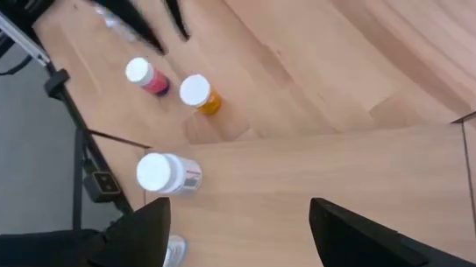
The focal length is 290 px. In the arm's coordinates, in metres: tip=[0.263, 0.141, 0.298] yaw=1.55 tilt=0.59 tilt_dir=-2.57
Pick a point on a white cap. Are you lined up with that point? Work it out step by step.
White cap: at (195, 86)
Where the gripper would land: (298, 198)
Error right in the image ≈ -0.131 m
Error up in the image ≈ 0.155 m
Image right, in the arm's axes = (cos(yaw), sin(yaw)) = (cos(1.55), sin(1.55)) = (0.021, 1.000)
Image up, in the arm's axes = (-sin(yaw), cos(yaw)) = (-1.000, 0.021)
Move = error right × image right + error up × image up = -0.131 × (0.021, 1.000) + 0.155 × (-1.000, 0.021) = (-0.158, -0.128) m
Target = tip + move = (0.263, 0.141) + (-0.158, -0.128) = (0.105, 0.013) m
Length of the move = √((-0.158)² + (-0.128)²) = 0.203 m
Lined up (within 0.02 m)? 0.203 ≥ 0.02, so no
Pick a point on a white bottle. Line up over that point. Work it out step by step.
White bottle: at (168, 173)
Where the gripper would land: (298, 198)
Error right in the image ≈ -0.130 m
Error up in the image ≈ 0.027 m
Image right, in the arm's axes = (cos(yaw), sin(yaw)) = (cos(1.55), sin(1.55)) = (0.021, 1.000)
Image up, in the arm's axes = (-sin(yaw), cos(yaw)) = (-1.000, 0.021)
Move = error right × image right + error up × image up = -0.130 × (0.021, 1.000) + 0.027 × (-1.000, 0.021) = (-0.030, -0.129) m
Target = tip + move = (0.263, 0.141) + (-0.030, -0.129) = (0.233, 0.012) m
Length of the move = √((-0.030)² + (-0.129)²) = 0.132 m
Lined up before the move (within 0.02 m)? 0.132 ≥ 0.02, so no
